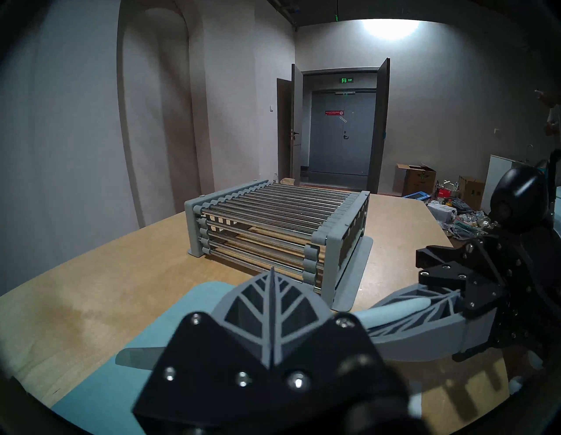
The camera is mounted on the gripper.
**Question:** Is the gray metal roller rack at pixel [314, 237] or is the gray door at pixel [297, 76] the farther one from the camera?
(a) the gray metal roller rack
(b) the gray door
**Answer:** (b) the gray door

